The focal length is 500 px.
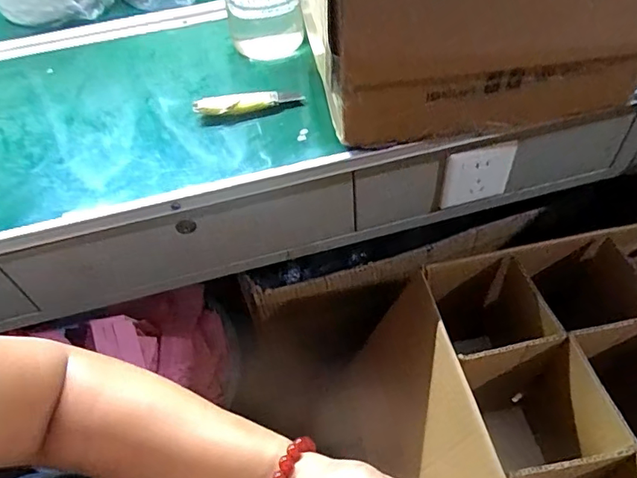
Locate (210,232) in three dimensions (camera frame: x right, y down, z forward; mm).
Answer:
(-118, -7, 538)

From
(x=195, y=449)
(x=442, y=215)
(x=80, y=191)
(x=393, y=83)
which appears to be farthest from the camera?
(x=442, y=215)

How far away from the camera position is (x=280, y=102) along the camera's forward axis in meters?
0.530

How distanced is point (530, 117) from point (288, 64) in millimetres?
268

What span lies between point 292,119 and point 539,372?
15.98 inches

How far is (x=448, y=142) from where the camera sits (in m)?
0.491

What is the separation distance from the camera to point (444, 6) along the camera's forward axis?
1.306 feet

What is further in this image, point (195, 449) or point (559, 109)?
point (559, 109)

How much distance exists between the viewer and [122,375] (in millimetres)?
371

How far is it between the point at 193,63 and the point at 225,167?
195mm

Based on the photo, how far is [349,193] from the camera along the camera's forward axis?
54.9 cm

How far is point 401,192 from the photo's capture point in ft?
1.869

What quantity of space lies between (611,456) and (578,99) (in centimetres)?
31.6

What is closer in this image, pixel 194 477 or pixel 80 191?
pixel 194 477

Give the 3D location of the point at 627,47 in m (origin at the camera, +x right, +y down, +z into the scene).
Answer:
(0.269, -0.166, 0.434)

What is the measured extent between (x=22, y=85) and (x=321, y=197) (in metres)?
0.403

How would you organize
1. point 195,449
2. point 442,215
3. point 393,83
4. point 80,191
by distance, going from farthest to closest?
point 442,215
point 80,191
point 393,83
point 195,449

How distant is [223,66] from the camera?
590 millimetres

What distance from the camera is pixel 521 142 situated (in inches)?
22.41

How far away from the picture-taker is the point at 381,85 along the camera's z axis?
1.406 ft

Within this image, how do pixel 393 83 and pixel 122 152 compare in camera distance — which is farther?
pixel 122 152

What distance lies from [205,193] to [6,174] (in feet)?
0.696

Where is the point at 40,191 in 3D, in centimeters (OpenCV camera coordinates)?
(-26.9, -4.6, 47.6)
